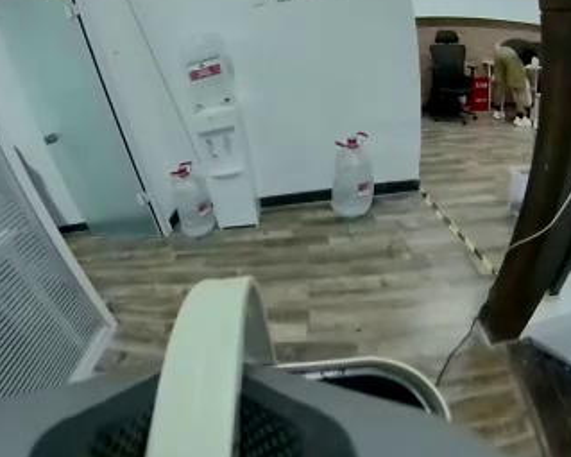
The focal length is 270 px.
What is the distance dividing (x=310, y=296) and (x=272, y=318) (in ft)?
0.704

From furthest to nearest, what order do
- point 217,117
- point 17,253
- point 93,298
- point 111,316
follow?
point 217,117, point 111,316, point 93,298, point 17,253

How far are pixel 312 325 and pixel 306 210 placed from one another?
1005 mm

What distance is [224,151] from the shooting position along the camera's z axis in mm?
1626

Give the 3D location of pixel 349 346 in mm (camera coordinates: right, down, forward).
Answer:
(274, 470, 1070)

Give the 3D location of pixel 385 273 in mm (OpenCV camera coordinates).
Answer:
(515, 223, 1396)

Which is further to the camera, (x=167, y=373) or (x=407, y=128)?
(x=407, y=128)

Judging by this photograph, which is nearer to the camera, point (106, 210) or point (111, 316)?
point (111, 316)

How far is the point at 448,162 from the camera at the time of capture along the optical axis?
242.3 centimetres

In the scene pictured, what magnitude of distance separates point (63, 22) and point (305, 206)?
6.852ft

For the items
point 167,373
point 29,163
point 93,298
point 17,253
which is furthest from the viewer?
point 29,163

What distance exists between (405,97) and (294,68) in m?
0.747

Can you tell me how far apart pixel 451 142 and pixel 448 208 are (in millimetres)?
1442

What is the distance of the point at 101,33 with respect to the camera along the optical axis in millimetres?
1212

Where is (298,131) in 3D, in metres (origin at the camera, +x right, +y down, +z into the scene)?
(0.101, -0.654, 1.823)

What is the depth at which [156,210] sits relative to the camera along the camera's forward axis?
183.8cm

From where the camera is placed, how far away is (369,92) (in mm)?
1689

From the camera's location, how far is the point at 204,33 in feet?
4.133

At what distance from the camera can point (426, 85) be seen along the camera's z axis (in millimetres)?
3728

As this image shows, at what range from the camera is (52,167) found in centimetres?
183.5

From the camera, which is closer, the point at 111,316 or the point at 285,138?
the point at 111,316

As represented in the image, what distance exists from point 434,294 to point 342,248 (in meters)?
0.550

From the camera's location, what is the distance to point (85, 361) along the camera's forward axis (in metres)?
0.981
